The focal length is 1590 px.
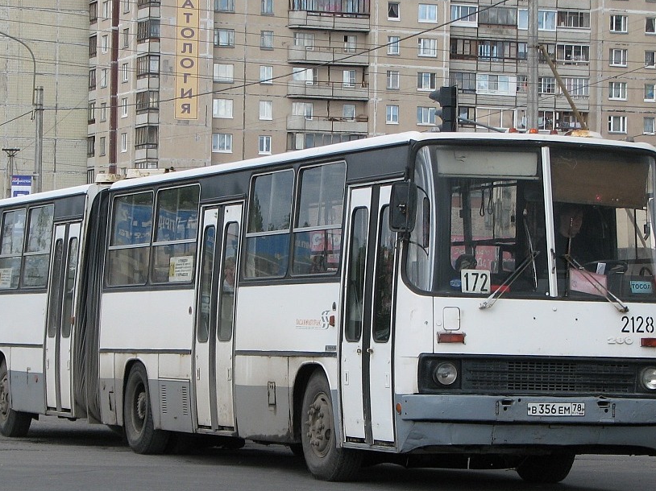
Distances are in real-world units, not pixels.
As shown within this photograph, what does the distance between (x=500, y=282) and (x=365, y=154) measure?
67.9 inches

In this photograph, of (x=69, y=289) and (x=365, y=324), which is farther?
(x=69, y=289)

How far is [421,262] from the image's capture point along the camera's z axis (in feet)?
40.8

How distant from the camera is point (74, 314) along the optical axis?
1855 cm

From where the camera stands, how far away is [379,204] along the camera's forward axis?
13093mm

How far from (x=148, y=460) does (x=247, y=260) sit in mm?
2479

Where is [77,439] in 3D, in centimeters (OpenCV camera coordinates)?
(-309, 240, 1962)

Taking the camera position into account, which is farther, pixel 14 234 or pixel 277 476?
pixel 14 234

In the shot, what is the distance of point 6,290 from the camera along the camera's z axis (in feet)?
67.2

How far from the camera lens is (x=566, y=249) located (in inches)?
500

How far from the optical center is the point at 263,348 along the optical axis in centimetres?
1457

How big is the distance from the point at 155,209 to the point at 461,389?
5954 mm

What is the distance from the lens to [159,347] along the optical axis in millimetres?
16637

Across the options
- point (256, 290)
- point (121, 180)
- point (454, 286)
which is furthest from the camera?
point (121, 180)

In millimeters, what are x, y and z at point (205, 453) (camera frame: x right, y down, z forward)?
(-1348, 2286, 17455)

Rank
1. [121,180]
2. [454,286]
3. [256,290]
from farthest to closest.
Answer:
1. [121,180]
2. [256,290]
3. [454,286]

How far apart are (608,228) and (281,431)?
11.5 feet

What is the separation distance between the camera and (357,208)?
43.9 feet

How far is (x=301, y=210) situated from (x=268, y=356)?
1377 millimetres

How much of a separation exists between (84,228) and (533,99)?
14.0 metres

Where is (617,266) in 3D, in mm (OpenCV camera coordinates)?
(2346, 173, 12918)

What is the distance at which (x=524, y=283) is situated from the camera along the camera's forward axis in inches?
494

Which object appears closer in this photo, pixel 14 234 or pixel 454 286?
pixel 454 286
